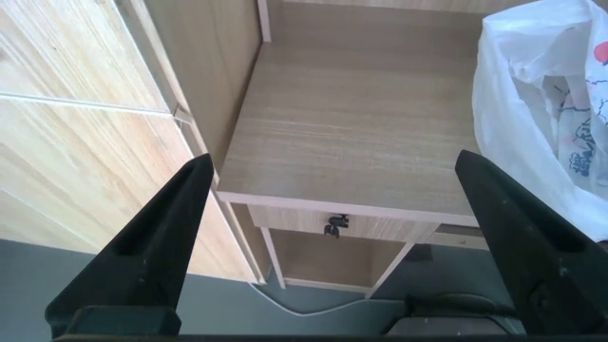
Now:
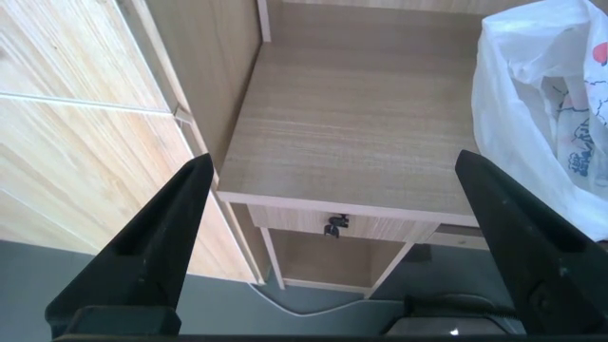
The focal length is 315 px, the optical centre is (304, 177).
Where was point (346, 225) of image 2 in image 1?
[346, 225]
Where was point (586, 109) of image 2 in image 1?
[588, 109]
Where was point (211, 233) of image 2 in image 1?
[211, 232]
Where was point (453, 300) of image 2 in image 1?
[454, 300]
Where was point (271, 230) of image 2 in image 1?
[271, 230]
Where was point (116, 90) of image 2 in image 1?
[116, 91]
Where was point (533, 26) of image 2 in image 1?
[534, 25]
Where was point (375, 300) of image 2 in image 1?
[376, 300]
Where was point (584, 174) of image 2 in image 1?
[585, 174]
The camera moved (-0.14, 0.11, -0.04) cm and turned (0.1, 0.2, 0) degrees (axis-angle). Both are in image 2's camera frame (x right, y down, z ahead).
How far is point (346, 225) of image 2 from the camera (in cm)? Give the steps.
Match in image 1: (346, 225)
Lens distortion: small
Without the rotation = (346, 225) rotated by (-0.1, -0.2, 0) degrees = (345, 226)
Parallax in x = 345 - 346 = -1 px, too small to triangulate
Depth ≈ 44.6 cm
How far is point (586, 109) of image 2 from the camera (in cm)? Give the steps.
Match in image 1: (588, 109)
Lens distortion: small
Without the rotation = (588, 109) rotated by (-0.1, -0.2, 0) degrees = (586, 110)
Parallax in y = 110 - 109 = 1 px, too small to triangulate
Depth ≈ 44.5 cm
